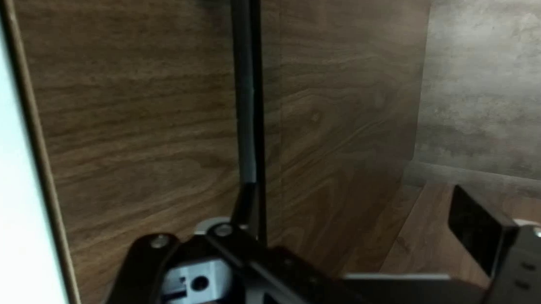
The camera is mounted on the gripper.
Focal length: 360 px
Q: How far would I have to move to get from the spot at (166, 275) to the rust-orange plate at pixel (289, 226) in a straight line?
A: This photo doesn't show any rust-orange plate.
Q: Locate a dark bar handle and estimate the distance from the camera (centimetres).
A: (245, 103), 16.1cm
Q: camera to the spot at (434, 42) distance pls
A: 77.5cm
